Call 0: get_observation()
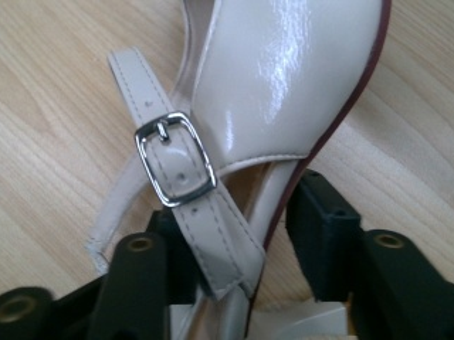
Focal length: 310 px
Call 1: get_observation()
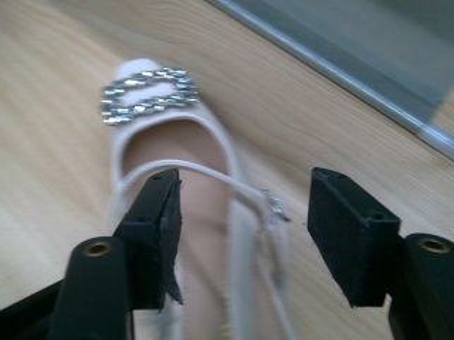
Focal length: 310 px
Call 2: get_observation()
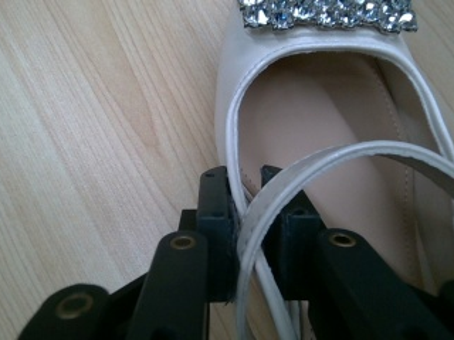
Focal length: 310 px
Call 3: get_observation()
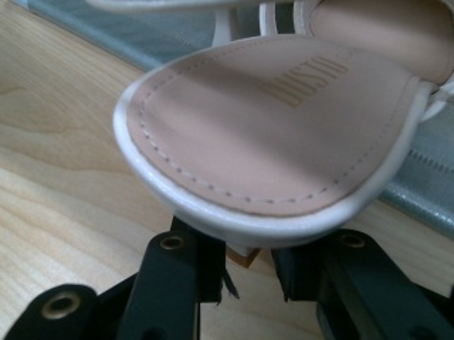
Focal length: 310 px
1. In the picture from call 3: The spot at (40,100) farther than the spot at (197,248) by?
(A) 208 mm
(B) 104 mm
(B) 104 mm
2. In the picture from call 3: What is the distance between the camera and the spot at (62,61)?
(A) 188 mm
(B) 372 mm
(A) 188 mm
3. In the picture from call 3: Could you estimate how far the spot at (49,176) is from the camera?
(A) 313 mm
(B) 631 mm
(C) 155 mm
(C) 155 mm
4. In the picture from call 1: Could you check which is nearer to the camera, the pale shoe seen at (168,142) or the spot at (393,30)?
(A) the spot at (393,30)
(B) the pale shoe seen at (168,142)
(B) the pale shoe seen at (168,142)
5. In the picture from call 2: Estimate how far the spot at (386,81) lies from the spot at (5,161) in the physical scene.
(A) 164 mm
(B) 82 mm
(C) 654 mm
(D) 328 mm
(A) 164 mm
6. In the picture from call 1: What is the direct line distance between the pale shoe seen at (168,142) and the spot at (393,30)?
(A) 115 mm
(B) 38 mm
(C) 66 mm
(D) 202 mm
(D) 202 mm
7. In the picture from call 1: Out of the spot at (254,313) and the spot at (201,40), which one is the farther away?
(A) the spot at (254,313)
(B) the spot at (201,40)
(B) the spot at (201,40)
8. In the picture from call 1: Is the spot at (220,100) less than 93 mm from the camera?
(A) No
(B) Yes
(A) No
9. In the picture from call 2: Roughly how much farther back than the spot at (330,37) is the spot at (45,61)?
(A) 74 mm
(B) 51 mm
(B) 51 mm
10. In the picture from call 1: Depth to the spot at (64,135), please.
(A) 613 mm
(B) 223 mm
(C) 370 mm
(B) 223 mm
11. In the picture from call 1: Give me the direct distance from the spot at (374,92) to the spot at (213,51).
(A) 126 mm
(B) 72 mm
(A) 126 mm
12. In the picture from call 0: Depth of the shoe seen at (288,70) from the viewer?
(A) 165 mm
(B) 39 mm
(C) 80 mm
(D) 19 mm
(C) 80 mm
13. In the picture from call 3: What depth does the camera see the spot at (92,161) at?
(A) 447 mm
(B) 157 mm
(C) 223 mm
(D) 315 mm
(B) 157 mm
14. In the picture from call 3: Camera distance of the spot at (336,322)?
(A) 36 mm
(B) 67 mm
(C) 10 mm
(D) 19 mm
(B) 67 mm
